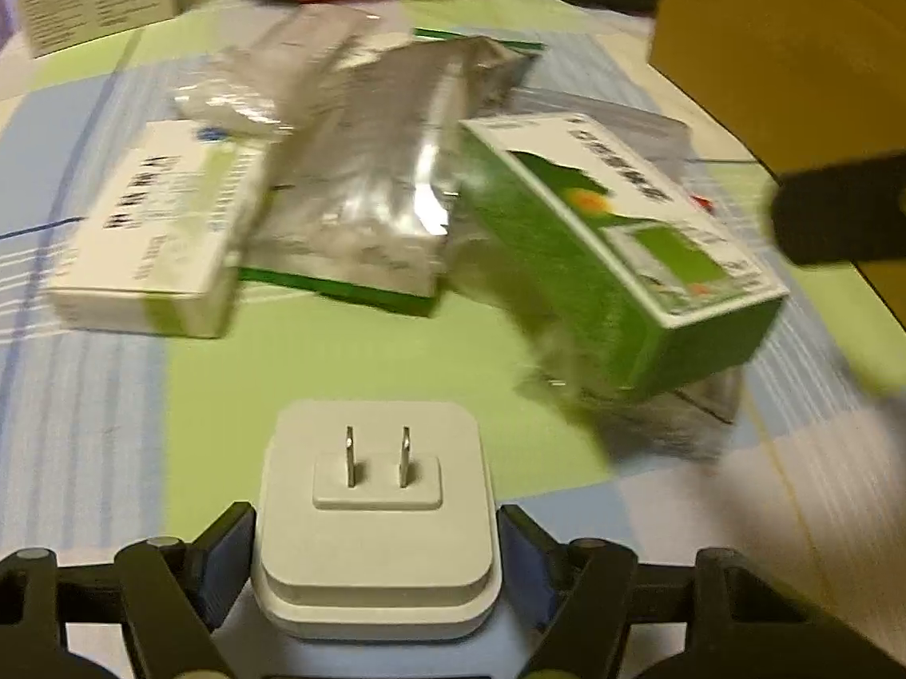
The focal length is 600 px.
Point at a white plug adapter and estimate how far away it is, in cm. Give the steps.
Location: (378, 508)
Opposite edges: (257, 519), (494, 522)
Apparent size = sqrt((494 - 257)^2 + (522 - 519)^2) = 237 px
Actual size ≈ 5.6 cm
Depth = focal length * actual size / apparent size = 600 * 5.6 / 237 = 14.2 cm
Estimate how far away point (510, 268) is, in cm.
22.4
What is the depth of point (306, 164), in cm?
24.1
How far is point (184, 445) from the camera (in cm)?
19.2
